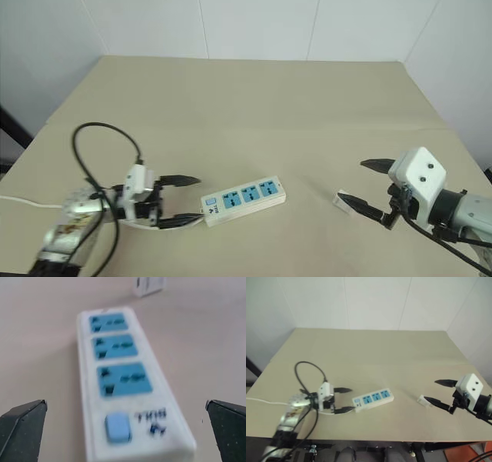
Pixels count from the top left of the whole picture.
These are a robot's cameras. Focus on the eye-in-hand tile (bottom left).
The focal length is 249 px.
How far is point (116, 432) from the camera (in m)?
0.13
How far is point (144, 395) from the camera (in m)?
0.15
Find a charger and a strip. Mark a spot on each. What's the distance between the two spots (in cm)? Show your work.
Charger: pixel (151, 277), depth ≈ 29.6 cm
Strip: pixel (122, 386), depth ≈ 15.7 cm
Difference across the image ≈ 14.0 cm
Depth difference = 29.6 - 15.7 = 13.9 cm
Total distance = sqrt(difference across the image^2 + depth difference^2) = sqrt(14.0^2 + 13.9^2) = 19.7 cm
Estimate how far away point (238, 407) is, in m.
0.09
